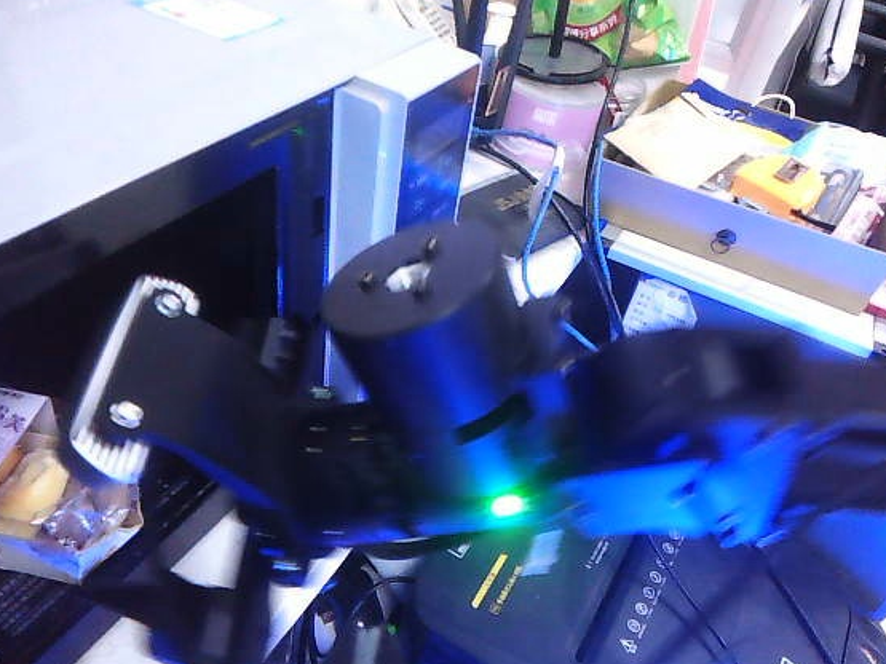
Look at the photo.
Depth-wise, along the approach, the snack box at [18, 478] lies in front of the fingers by 203 millimeters.
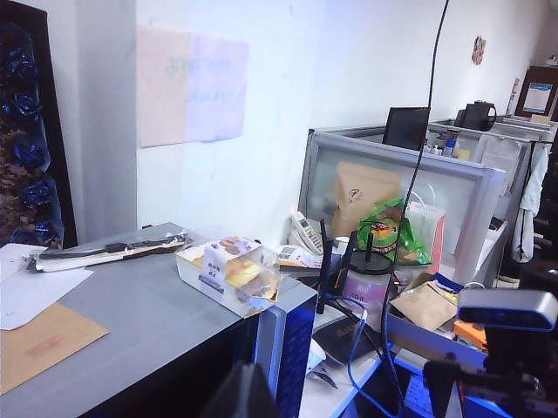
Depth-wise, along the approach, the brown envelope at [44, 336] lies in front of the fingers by 215 millimeters.
